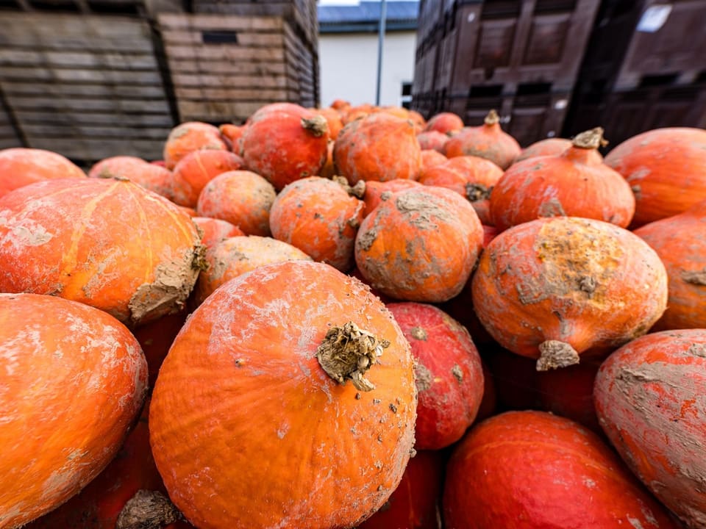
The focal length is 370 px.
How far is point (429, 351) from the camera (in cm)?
33.6
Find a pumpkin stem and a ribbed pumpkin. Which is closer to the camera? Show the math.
Pumpkin stem: at (350, 354), depth ≈ 23.1 cm
Ribbed pumpkin: at (568, 289), depth ≈ 30.8 cm
Comparison: 23.1 < 30.8
Answer: pumpkin stem
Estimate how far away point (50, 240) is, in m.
0.287
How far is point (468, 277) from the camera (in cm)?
36.8
